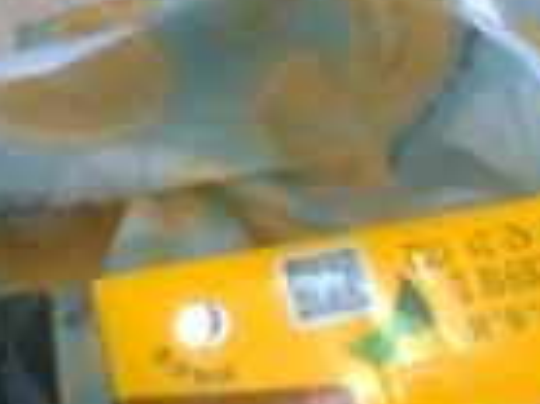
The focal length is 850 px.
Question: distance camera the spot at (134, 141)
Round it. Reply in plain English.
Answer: The distance between the lens and the spot at (134, 141) is 8 in.

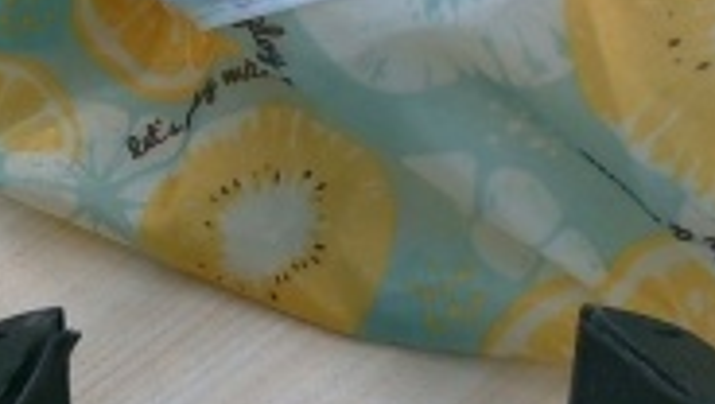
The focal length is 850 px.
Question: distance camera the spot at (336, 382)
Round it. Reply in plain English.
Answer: The distance between the lens and the spot at (336, 382) is 6 in.

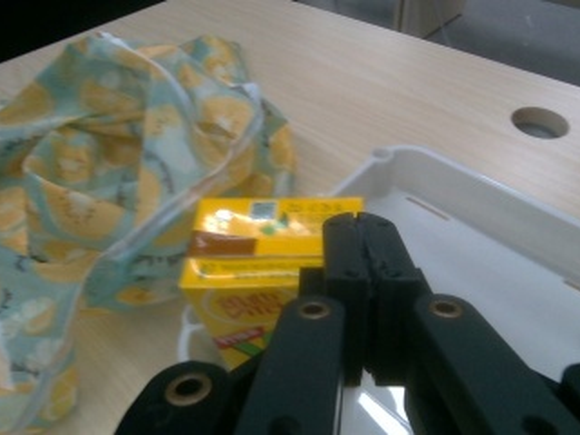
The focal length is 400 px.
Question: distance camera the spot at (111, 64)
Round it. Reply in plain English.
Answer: The distance between the lens and the spot at (111, 64) is 10 in.

